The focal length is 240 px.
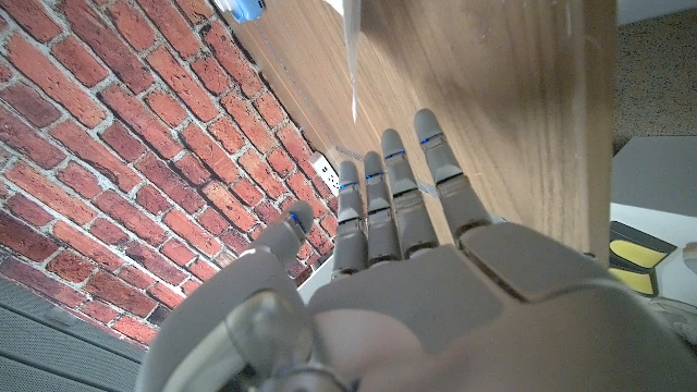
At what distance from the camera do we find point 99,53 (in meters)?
0.548

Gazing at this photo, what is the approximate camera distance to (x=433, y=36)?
0.482 feet

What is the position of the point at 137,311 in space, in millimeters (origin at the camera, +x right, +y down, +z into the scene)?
(-646, 318, 761)

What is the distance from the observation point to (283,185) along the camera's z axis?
0.815 meters

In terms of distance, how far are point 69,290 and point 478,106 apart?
1.022 meters

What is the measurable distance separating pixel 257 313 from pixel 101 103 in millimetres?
799

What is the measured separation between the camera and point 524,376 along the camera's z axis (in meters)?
0.043

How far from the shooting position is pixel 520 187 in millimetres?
171

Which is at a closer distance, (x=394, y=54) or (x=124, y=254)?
(x=394, y=54)

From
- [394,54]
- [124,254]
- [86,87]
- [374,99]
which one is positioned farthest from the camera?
[124,254]

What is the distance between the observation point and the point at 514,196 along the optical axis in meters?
0.181

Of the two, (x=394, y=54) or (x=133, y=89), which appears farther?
(x=133, y=89)

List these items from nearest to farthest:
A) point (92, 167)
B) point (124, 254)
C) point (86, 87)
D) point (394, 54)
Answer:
point (394, 54) → point (86, 87) → point (92, 167) → point (124, 254)

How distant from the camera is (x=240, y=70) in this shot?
0.665 metres

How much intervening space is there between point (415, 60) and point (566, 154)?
105 mm

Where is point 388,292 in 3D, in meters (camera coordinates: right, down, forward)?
(0.013, 0.023, 0.068)

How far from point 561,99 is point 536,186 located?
62mm

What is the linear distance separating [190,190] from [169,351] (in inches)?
30.47

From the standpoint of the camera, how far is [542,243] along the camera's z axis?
6.4 cm

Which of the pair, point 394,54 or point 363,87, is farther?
point 363,87

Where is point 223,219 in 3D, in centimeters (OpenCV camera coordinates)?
(-38.1, 5.1, 77.2)

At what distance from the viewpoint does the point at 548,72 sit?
0.362ft

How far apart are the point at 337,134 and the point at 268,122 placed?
353 mm
